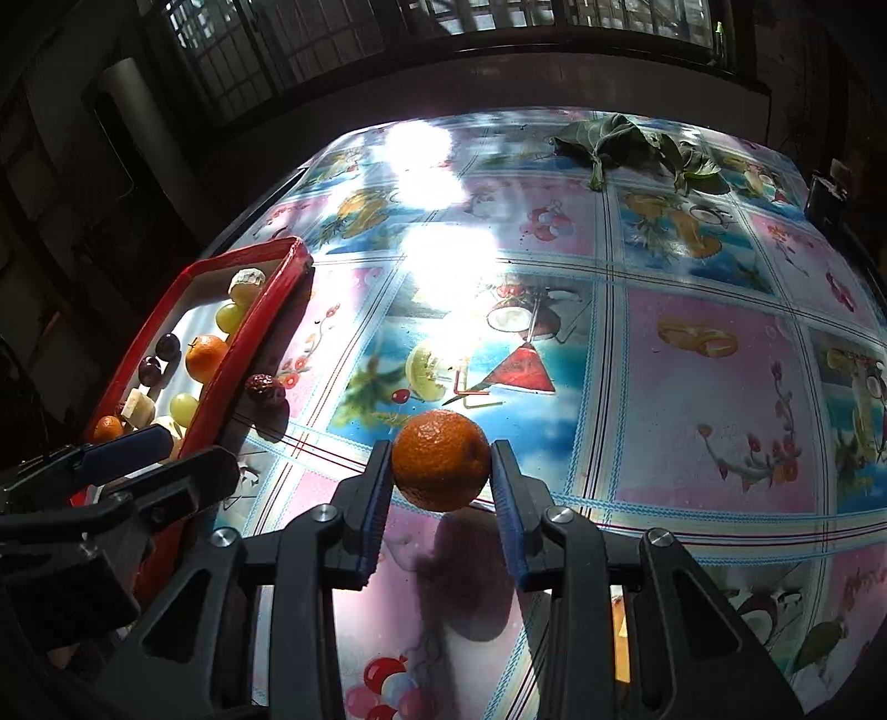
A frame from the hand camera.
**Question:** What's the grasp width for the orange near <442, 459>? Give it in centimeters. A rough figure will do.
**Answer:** Around 3 centimeters.

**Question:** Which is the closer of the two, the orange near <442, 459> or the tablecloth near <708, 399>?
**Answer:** The orange.

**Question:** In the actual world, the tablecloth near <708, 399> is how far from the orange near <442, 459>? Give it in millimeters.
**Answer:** Around 135 millimeters.

